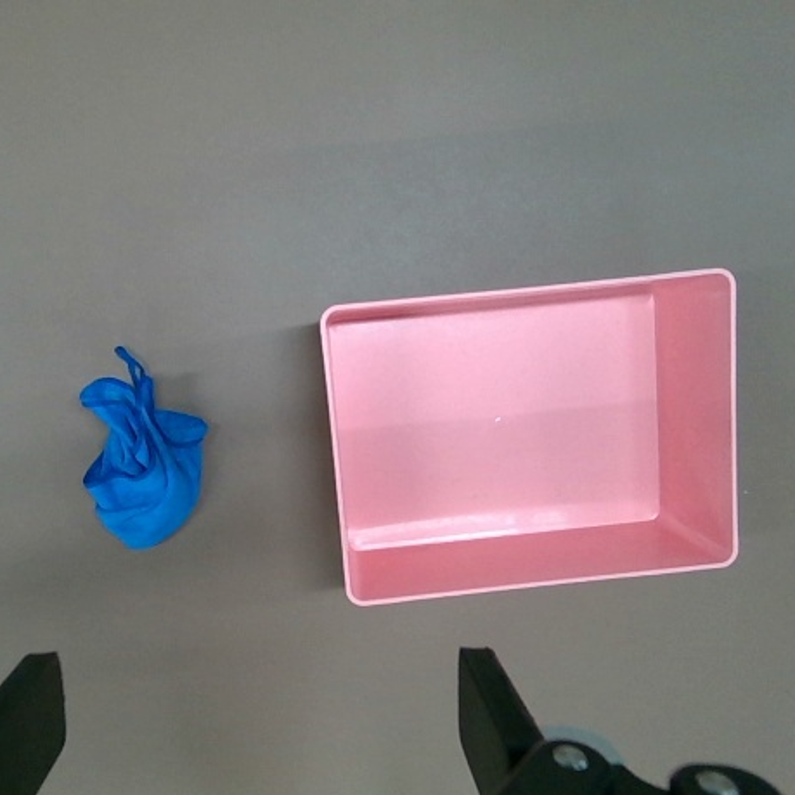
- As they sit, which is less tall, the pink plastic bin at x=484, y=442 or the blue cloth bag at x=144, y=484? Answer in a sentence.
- Of the pink plastic bin at x=484, y=442 and the blue cloth bag at x=144, y=484, the blue cloth bag is less tall.
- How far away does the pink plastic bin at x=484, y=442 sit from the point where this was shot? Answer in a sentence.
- The camera depth at the pink plastic bin at x=484, y=442 is 62.5 centimeters.
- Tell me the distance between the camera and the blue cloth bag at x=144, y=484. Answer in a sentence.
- Measured from the camera, the blue cloth bag at x=144, y=484 is 58.3 centimeters away.
